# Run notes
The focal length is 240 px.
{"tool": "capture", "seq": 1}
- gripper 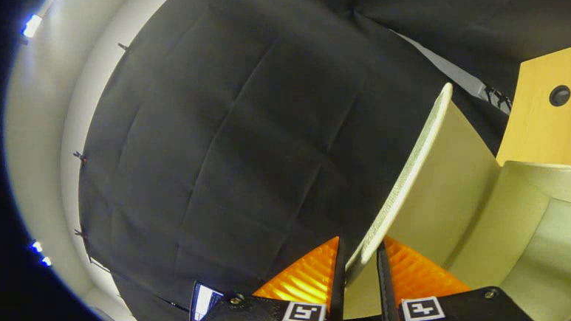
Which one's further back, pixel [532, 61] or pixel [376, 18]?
pixel [376, 18]
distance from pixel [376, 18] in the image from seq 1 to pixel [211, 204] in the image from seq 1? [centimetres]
102.3
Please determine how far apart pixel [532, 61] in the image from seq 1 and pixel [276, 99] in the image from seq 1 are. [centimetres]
85.9
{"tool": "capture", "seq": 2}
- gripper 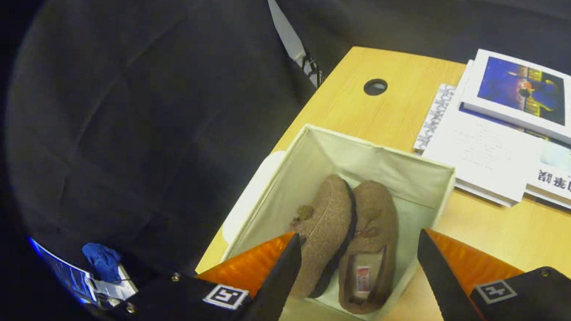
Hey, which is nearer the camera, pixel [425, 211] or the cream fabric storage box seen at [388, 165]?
cream fabric storage box seen at [388, 165]
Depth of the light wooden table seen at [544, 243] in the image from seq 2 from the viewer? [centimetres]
19.0
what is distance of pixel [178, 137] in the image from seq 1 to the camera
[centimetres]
93.7
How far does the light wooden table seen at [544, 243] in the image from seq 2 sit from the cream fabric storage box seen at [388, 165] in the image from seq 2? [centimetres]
31.2
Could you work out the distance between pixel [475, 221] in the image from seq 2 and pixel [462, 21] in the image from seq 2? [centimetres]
50.3
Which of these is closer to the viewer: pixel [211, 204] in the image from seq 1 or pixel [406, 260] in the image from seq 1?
pixel [406, 260] in the image from seq 1
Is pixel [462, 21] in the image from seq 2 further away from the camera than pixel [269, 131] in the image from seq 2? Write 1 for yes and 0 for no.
0
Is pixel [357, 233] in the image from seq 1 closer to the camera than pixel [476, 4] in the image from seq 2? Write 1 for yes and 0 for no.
0
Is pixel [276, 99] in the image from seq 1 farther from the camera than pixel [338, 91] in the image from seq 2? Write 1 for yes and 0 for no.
1
